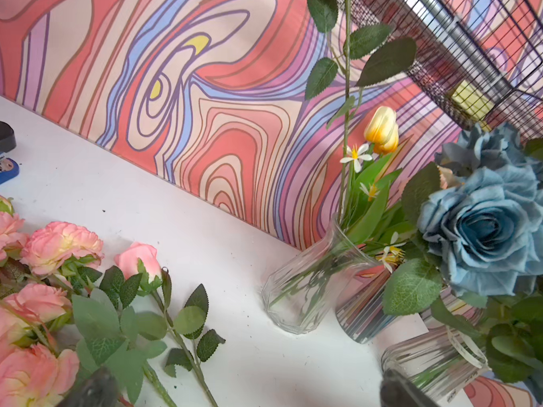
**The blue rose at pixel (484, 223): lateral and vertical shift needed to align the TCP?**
Needs 17.6 cm right and 0.5 cm up to point at the blue rose at pixel (484, 223).

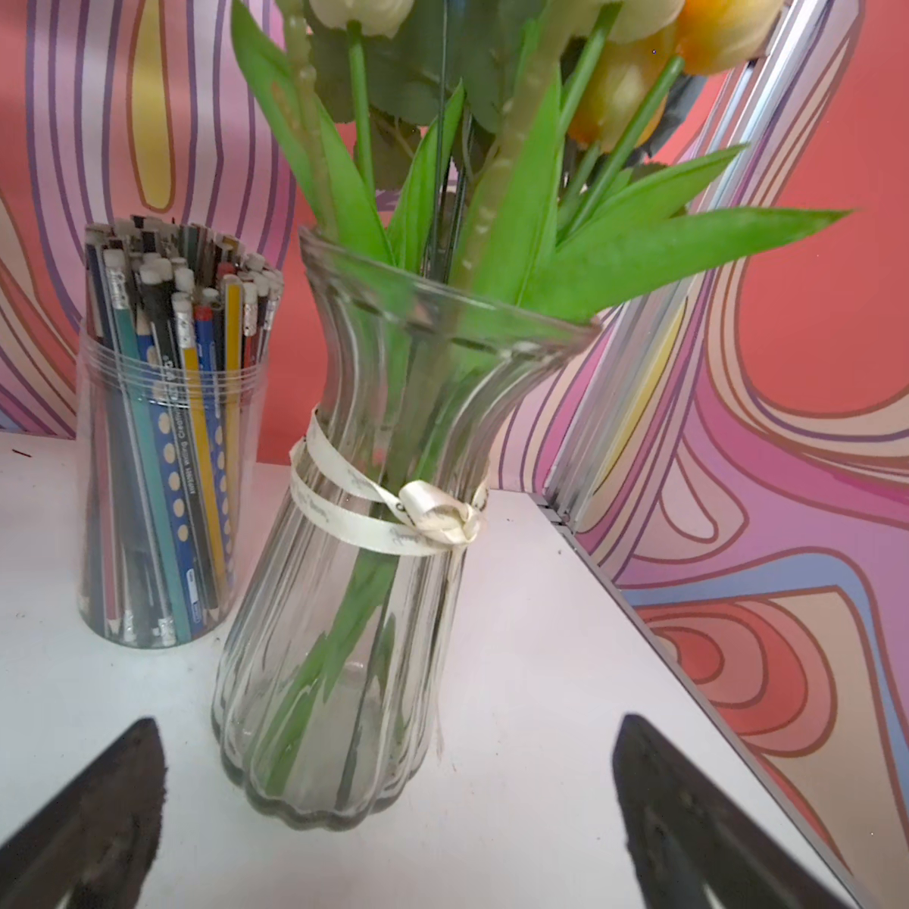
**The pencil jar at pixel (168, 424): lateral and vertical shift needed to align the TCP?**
Needs 9.9 cm left and 0.0 cm up to point at the pencil jar at pixel (168, 424).

